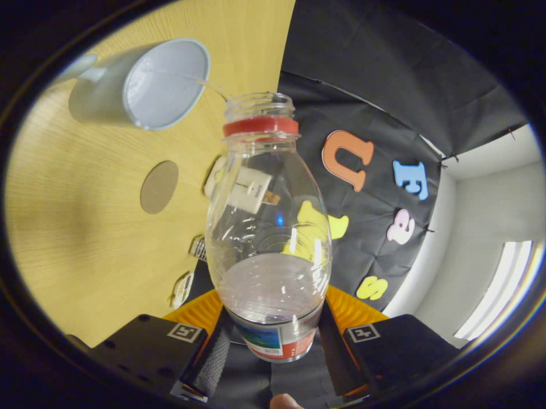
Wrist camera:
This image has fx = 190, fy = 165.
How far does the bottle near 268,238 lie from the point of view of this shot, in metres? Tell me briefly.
Roughly 0.075 m from the viewpoint.
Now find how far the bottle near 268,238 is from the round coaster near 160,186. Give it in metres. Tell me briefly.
Best guess: 0.282 m.
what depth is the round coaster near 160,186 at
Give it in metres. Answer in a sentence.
It's roughly 0.276 m from the lens.
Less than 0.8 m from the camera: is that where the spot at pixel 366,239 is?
no
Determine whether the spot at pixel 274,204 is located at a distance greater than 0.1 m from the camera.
no
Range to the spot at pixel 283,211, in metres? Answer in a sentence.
It's about 0.076 m away.
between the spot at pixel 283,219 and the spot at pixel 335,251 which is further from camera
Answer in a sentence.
I'd go with the spot at pixel 335,251.
